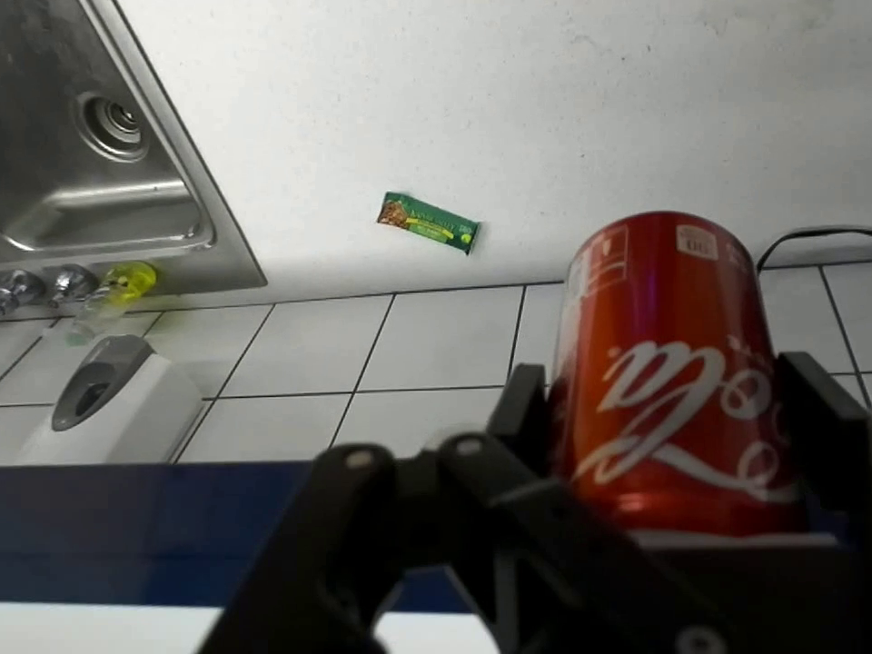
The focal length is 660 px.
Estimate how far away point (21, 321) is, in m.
1.113
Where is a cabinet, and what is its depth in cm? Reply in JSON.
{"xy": [111, 532], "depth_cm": 30.5}
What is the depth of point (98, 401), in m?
0.773
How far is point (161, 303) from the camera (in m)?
1.070
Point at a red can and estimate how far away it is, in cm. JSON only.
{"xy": [660, 309], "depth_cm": 15.1}
